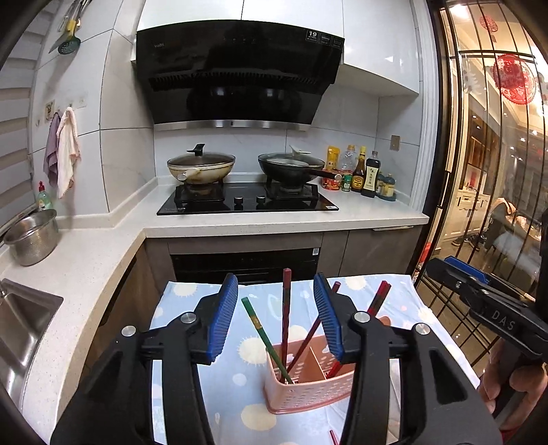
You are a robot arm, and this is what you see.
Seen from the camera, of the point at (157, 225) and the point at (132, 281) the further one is the point at (157, 225).
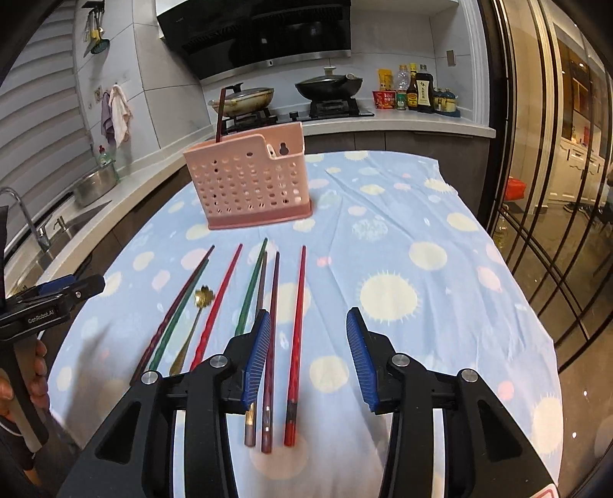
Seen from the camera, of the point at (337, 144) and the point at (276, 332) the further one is the point at (337, 144).
